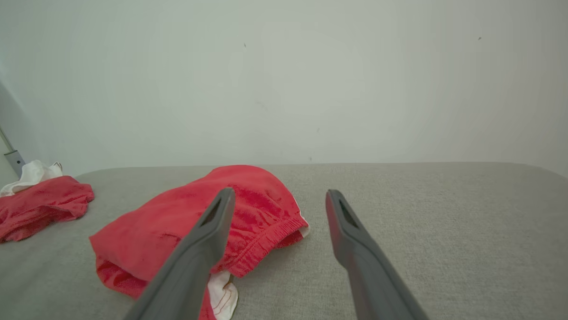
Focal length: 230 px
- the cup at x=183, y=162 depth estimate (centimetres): no cup in view
- depth to the spot at x=233, y=72 (centimetres): 67
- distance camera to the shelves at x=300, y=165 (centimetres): not found
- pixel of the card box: not in the image
- distance the garment at x=170, y=214 to the spot at x=318, y=108 (centimetres): 53
- the spot at x=85, y=116 depth from viewpoint (centimetres): 85
